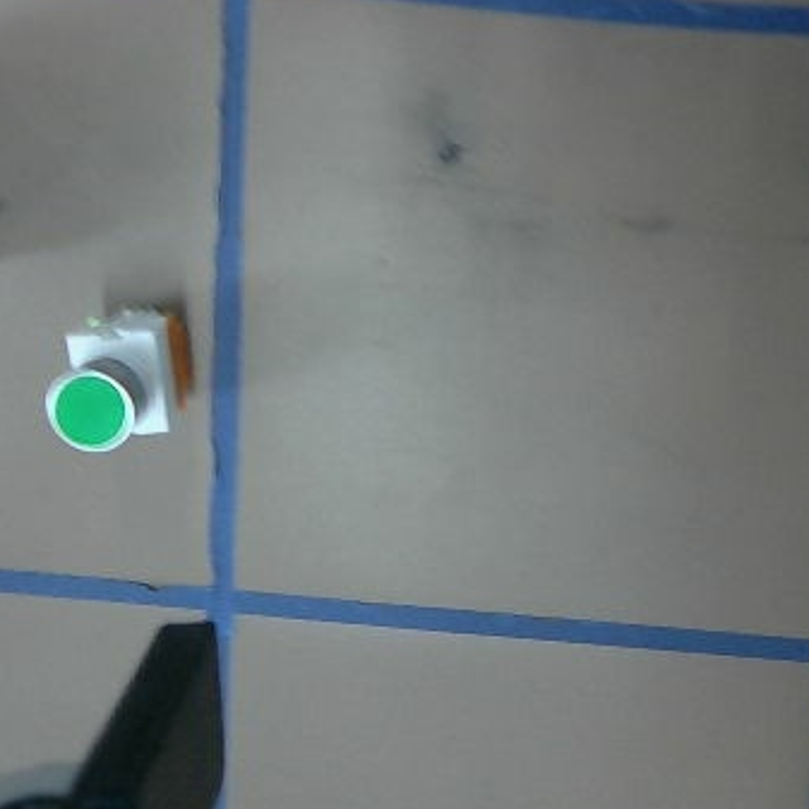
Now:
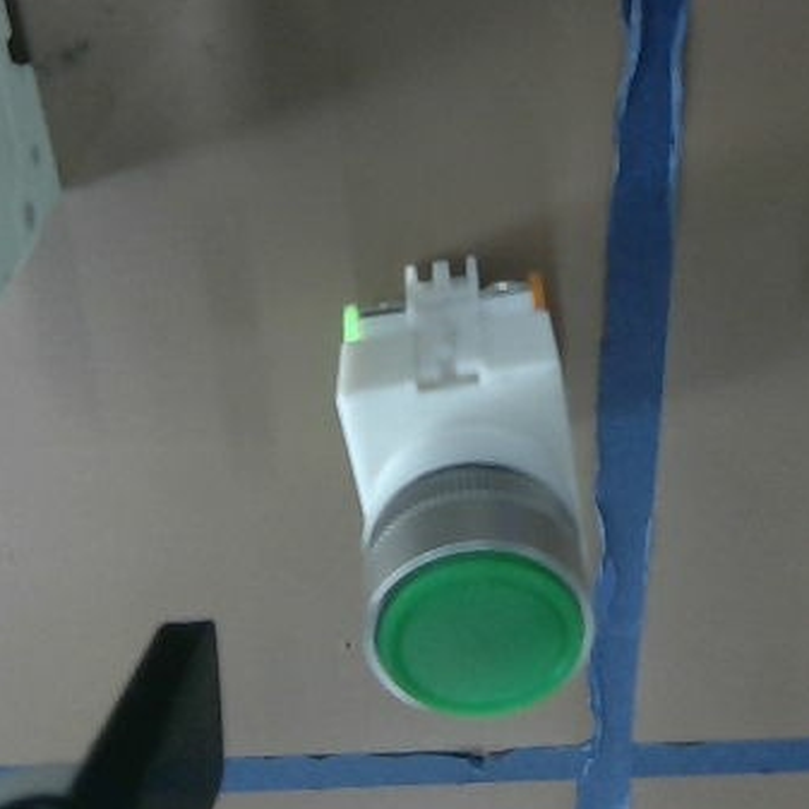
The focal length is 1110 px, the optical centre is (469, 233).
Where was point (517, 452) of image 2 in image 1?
[128, 360]
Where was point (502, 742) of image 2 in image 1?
[165, 579]
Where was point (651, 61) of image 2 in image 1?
[228, 229]
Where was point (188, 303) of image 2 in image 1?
[34, 317]
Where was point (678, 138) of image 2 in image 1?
[240, 263]
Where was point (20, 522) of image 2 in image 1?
out of view
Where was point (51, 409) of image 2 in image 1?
out of view
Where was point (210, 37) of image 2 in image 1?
[55, 205]
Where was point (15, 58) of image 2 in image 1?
out of view
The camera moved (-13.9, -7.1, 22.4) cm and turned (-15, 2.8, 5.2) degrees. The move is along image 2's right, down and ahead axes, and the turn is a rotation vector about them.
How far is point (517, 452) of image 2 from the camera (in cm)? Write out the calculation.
Match in image 1: (128, 360)
Lens distortion: small
Without the rotation = (128, 360) rotated by (15, -2.8, -5.2) degrees = (67, 101)
Parallax in x = 67 - 517 = -450 px
Pixels from centre = 67 - 469 = -402 px
Depth = (focal length × move right - pixels from centre × move ahead) / parallax = (1110 × (-13.9) - (-402) × 22.4) / (-450) = (-15429 - (-9004.8)) / (-450) = -6424.2 / (-450) = 14.3 cm
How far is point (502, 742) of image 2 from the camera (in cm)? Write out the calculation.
Match in image 1: (165, 579)
Lens distortion: small
Without the rotation = (165, 579) rotated by (15, -2.8, -5.2) degrees = (141, 308)
Parallax in y = 308 - 742 = -434 px
Pixels from centre = 308 - 233 = 75 px
Depth = (focal length × move down - pixels from centre × move ahead) / parallax = (1110 × (-7.1) - 75 × 22.4) / (-434) = (-7881 - 1680) / (-434) = -9561 / (-434) = 22.0 cm
